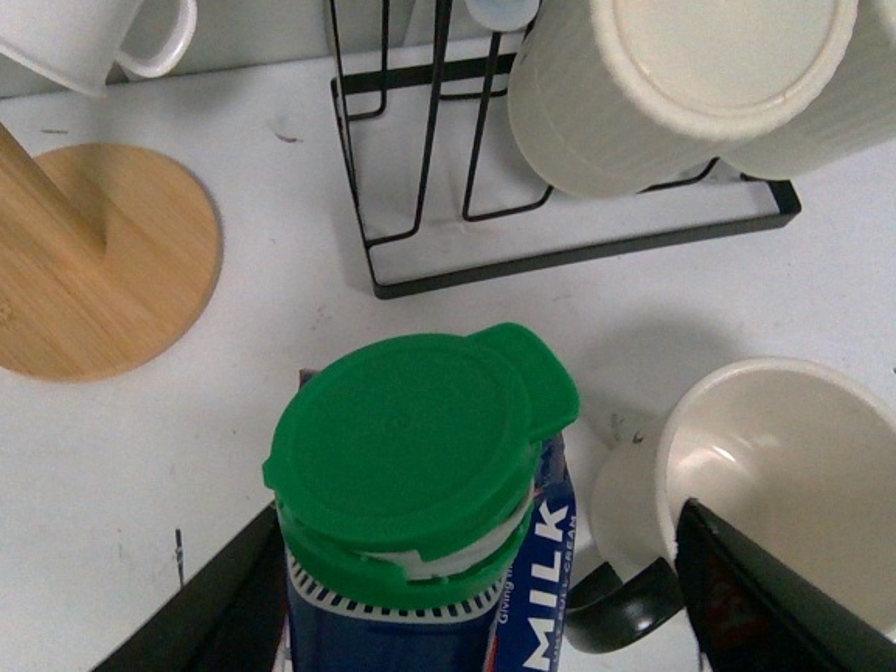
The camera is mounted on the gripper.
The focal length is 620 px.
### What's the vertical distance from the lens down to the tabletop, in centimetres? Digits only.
27.4

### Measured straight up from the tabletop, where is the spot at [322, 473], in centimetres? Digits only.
19.1

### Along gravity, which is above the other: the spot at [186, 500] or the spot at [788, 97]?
spot at [788, 97]

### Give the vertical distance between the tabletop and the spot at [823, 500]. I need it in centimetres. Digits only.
4.3

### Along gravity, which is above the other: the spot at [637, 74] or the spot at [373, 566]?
spot at [373, 566]

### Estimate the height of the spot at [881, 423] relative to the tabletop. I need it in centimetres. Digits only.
8.4

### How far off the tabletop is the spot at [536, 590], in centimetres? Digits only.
12.8

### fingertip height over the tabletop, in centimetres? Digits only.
17.1

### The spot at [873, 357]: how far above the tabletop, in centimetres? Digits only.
0.0

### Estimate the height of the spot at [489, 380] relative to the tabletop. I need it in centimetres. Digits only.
19.2

